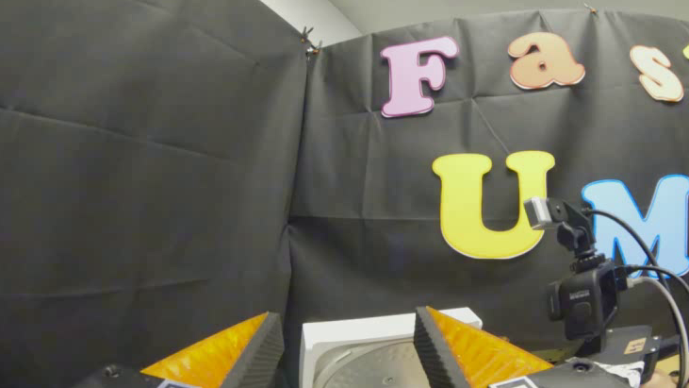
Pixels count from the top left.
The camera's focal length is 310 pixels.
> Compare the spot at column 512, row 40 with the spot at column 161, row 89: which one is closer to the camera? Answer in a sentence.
Pretty sure it's the spot at column 161, row 89.
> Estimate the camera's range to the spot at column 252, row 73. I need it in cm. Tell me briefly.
Maybe 93.7 centimetres.
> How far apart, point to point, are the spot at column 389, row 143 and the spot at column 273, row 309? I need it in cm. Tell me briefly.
Straight line: 74.9 centimetres.
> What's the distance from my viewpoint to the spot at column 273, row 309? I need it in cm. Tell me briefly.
About 93.9 centimetres from the camera.
